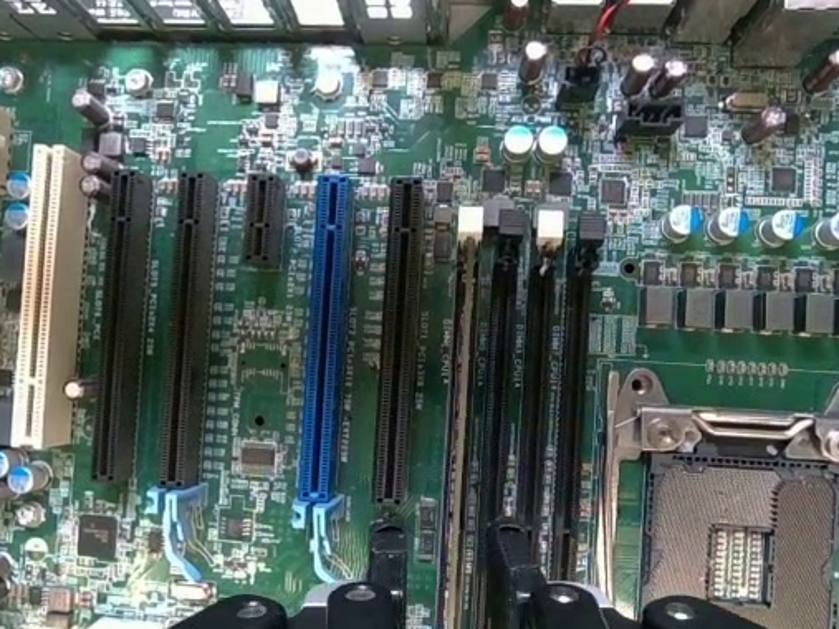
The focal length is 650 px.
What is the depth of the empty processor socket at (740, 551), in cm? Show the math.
Physical size ≈ 4.9 cm
Edge pixels: (645, 545), (832, 557)
Size in the image = sqrt((832 - 645)^2 + (557 - 545)^2) = 187 px
Depth = focal length * physical size / size in the image = 650 * 4.9 / 187 = 17.0 cm
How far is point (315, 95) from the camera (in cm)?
19.2
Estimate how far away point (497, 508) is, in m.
0.180
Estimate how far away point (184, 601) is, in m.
0.191
